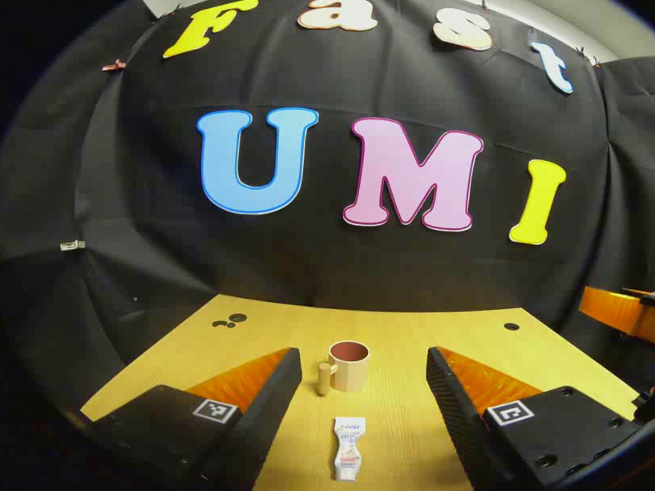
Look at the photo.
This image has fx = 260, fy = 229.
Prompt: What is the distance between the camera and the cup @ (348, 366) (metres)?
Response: Roughly 0.400 metres.

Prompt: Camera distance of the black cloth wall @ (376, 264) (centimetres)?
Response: Roughly 75.6 centimetres.

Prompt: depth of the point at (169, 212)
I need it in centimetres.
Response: Roughly 72.3 centimetres.

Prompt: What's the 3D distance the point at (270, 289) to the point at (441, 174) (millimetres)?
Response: Roughly 661 millimetres.

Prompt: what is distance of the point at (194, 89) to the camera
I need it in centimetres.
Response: Roughly 58.2 centimetres.

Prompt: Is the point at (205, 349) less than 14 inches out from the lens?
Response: No.

